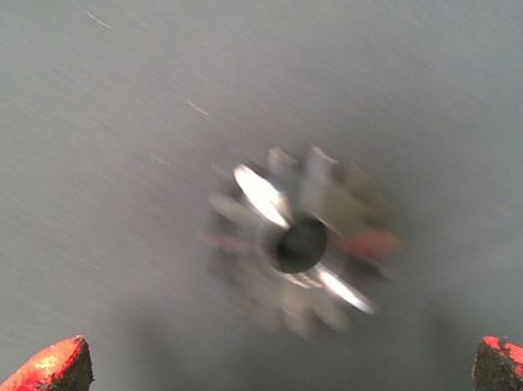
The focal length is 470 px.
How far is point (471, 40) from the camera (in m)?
0.116
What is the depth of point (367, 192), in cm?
12.1
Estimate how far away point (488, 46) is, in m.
0.116
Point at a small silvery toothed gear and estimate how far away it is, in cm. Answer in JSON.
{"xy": [321, 205], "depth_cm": 11.4}
